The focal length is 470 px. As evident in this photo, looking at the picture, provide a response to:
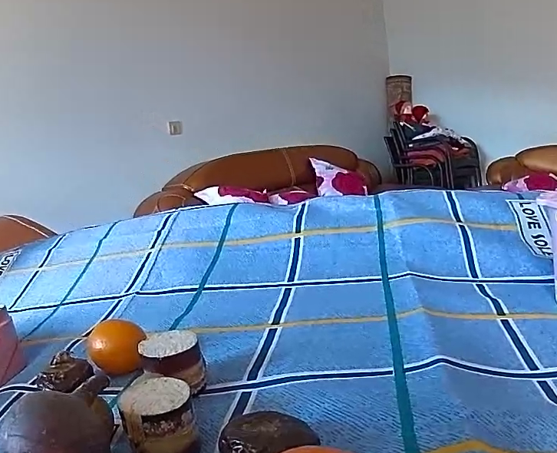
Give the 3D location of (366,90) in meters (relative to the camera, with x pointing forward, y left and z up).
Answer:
(4.316, -0.787, 1.317)

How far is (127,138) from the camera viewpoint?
2.721 metres

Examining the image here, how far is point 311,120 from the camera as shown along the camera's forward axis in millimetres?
3802

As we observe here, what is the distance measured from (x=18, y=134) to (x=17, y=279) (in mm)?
2146

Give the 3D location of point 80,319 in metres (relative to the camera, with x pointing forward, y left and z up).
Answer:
(0.388, 0.176, -0.073)

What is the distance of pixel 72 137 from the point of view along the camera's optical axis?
97.63 inches

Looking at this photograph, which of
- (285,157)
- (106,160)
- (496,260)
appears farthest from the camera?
(285,157)

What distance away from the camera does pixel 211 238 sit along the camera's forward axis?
0.481 metres

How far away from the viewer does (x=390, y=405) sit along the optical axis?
19.0cm

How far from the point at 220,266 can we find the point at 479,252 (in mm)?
232

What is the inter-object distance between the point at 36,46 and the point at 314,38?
2.289m

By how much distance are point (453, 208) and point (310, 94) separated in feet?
11.545

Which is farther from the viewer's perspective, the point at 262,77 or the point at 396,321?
the point at 262,77

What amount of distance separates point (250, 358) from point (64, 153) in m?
2.532

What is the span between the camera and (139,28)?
274.0cm

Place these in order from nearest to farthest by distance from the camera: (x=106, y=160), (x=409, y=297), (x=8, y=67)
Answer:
(x=409, y=297), (x=8, y=67), (x=106, y=160)

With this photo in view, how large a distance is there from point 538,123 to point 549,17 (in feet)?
3.400

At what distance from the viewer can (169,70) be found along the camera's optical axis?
2.914 m

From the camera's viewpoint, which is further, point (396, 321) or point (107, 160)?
point (107, 160)

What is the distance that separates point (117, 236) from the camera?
1.725 feet

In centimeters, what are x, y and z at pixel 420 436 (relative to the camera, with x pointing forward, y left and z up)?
(16.2, -5.5, -7.9)

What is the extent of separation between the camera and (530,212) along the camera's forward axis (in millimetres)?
426

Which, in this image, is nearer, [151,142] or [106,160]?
[106,160]
